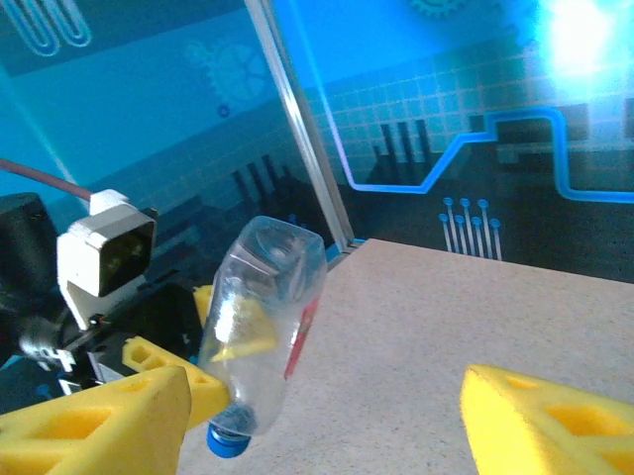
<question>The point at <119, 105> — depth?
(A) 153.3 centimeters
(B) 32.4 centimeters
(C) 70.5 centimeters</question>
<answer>C</answer>
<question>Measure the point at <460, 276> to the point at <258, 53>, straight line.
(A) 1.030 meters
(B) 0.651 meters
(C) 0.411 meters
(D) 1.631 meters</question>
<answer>B</answer>
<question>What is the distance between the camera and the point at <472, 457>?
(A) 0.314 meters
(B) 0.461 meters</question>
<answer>B</answer>
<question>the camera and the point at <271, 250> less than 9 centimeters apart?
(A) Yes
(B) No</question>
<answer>B</answer>
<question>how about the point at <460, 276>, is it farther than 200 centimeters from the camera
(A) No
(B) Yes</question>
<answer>A</answer>
